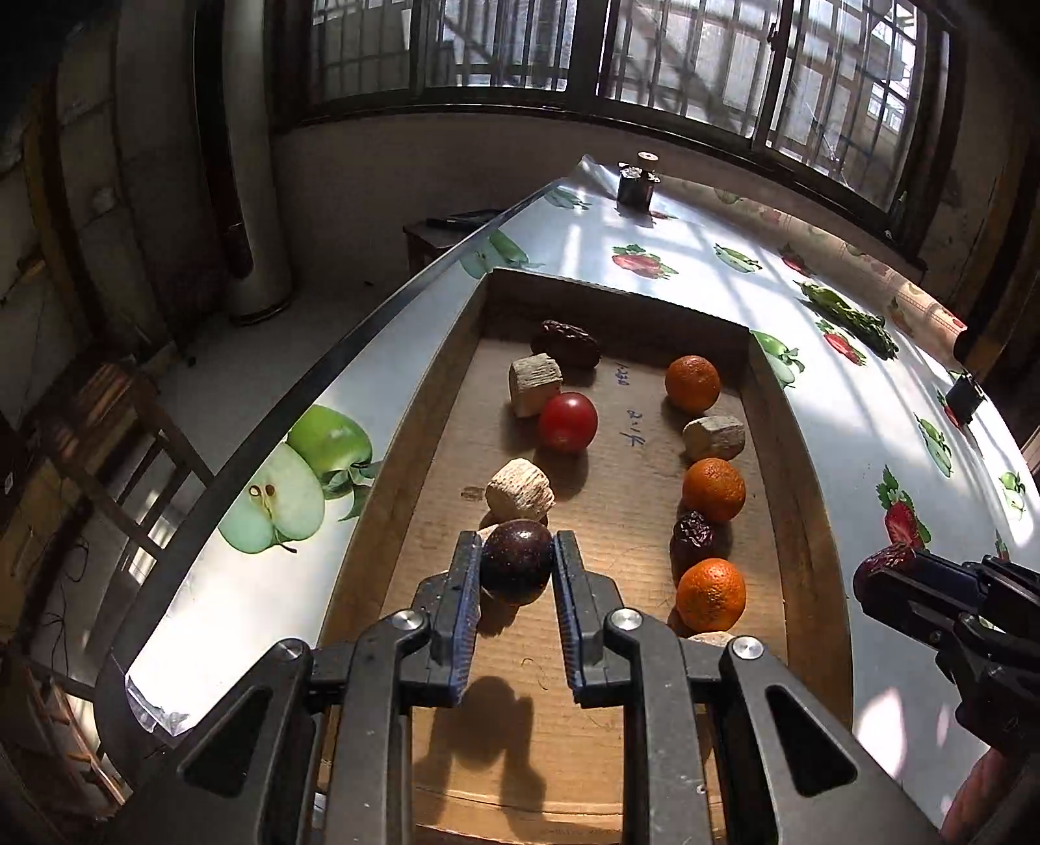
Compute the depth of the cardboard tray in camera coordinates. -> Around 4.4 inches.
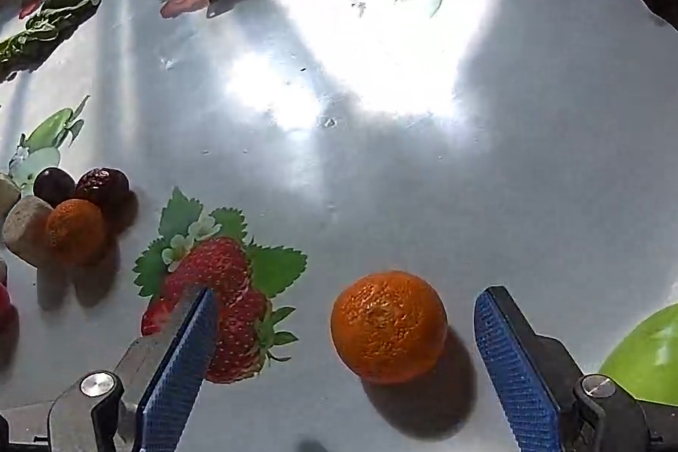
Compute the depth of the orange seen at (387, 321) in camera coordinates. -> Around 4.6 inches.
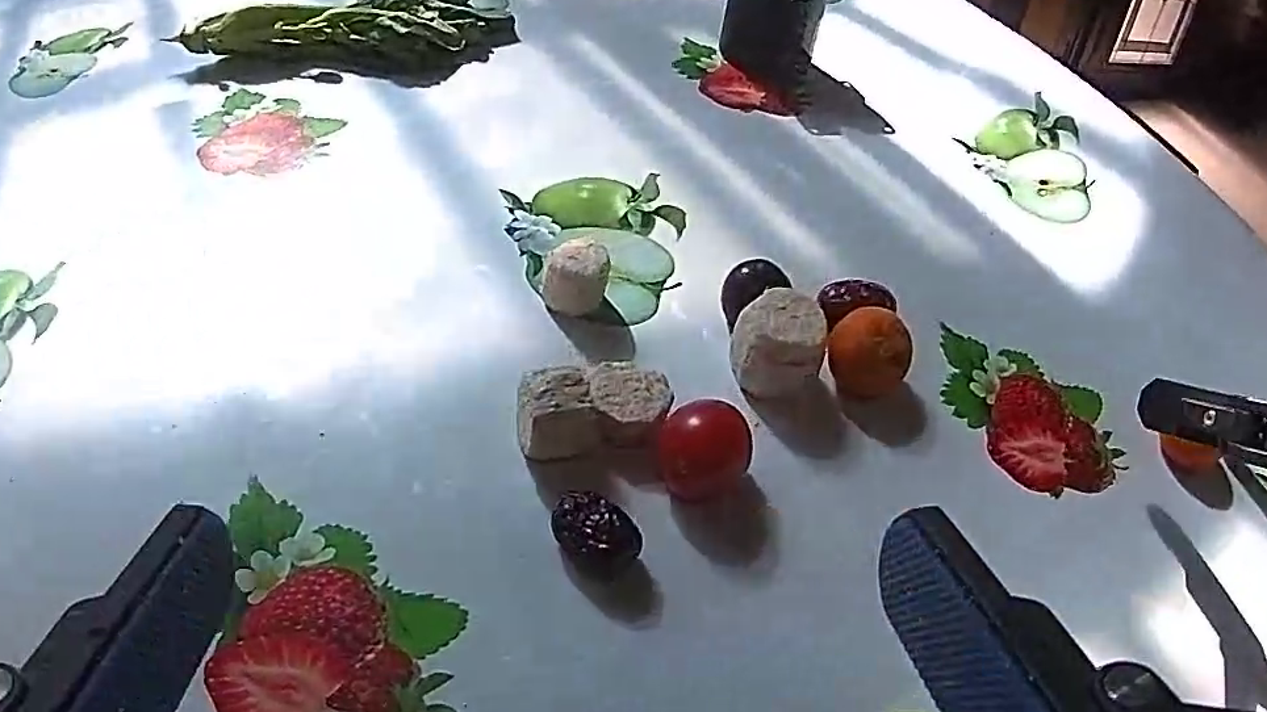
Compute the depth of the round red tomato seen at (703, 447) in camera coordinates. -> Around 9.0 inches.
